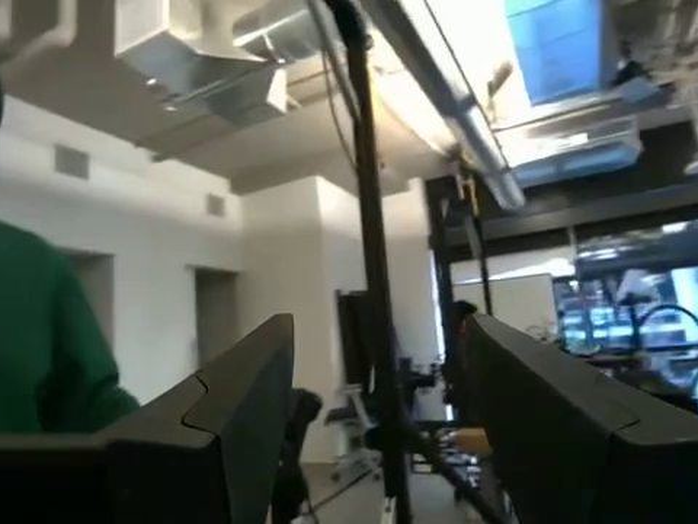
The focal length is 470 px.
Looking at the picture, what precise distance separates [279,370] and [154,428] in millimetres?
31

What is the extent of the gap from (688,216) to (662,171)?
0.404 m

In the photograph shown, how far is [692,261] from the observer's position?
10.664 ft

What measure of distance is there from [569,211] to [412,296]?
49.73 inches

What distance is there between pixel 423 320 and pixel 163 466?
3.365 m

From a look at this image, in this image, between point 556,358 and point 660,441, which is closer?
point 660,441

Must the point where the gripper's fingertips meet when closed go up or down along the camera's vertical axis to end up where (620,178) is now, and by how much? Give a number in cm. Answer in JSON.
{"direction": "up", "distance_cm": 59.5}

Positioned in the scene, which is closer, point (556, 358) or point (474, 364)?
point (556, 358)

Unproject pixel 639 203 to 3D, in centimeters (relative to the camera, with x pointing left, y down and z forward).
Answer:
(-197.2, -40.0, 320.9)

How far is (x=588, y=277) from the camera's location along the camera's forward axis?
3.440 m

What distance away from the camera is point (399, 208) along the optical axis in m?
3.542

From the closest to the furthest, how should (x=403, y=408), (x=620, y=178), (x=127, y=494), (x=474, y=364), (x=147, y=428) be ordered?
1. (x=127, y=494)
2. (x=147, y=428)
3. (x=474, y=364)
4. (x=403, y=408)
5. (x=620, y=178)

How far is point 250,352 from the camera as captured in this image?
83mm

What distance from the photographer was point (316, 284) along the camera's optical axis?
384.8cm

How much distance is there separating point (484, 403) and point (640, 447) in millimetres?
44

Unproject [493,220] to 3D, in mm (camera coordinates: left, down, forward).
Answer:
(-1076, -308, 3535)

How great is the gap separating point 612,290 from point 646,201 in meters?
0.653

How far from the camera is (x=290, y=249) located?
4002 millimetres

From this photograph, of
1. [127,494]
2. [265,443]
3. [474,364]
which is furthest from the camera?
[474,364]

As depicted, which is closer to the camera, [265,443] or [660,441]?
[660,441]

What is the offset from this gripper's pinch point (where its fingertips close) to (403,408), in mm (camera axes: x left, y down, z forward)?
(-86, 238, 722)

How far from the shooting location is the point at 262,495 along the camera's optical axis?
0.079m

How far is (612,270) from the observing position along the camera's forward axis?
3.398m

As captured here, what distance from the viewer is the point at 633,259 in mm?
3361

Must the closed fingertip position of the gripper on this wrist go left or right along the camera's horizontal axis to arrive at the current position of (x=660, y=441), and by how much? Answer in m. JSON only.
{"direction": "right", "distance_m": 0.026}

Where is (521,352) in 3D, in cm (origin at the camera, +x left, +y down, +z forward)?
(-3.0, 1.6, 8.4)

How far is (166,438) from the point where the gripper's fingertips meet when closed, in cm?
6.2
